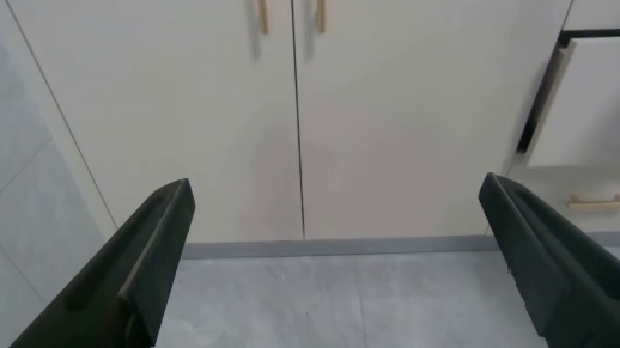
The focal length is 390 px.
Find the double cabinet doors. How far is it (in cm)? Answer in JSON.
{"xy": [286, 84], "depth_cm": 65.3}
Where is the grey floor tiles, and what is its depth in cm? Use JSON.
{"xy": [323, 310], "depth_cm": 90.6}
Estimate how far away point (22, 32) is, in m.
0.573
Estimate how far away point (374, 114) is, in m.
0.698
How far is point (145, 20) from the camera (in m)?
0.573
